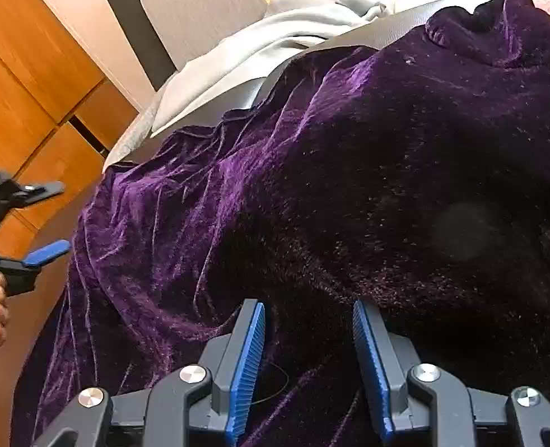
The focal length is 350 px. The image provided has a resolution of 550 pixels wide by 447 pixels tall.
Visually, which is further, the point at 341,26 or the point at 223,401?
the point at 341,26

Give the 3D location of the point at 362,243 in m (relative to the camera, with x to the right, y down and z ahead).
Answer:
(0.028, 0.007, 0.110)

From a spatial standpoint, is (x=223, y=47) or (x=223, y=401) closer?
(x=223, y=401)

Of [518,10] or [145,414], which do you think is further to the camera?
[518,10]

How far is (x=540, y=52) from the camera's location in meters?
0.09

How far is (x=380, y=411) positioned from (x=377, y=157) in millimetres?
78

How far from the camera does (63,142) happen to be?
108.5 centimetres

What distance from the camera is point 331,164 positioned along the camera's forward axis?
118 mm

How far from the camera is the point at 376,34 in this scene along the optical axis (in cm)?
32.2

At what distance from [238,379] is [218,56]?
31.85 inches

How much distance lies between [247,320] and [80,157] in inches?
50.81

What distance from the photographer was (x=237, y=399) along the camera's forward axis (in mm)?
76

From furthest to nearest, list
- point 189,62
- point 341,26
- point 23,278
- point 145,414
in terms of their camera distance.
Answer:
point 189,62 → point 341,26 → point 23,278 → point 145,414

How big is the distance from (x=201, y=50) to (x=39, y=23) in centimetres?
87.4

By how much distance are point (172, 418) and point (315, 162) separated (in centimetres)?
9.4

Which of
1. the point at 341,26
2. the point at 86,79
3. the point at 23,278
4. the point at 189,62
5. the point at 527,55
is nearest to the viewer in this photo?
the point at 527,55

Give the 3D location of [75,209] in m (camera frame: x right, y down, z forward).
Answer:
(-0.409, -0.026, 0.622)

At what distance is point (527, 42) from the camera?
0.318 feet

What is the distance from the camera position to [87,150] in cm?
116.5

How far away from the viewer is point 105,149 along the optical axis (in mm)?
1234

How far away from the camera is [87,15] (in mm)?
1109

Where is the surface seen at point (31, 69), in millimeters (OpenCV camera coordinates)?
(-979, -583, 1004)

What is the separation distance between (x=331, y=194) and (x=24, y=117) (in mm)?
1328
